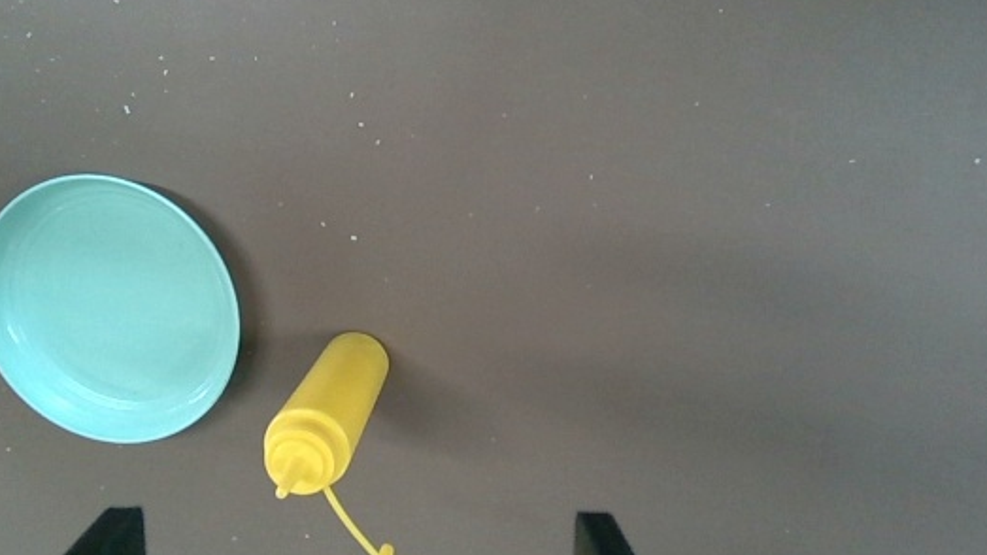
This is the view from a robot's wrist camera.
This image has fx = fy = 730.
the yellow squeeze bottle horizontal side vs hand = left
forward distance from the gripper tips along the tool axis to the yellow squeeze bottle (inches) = 8.5
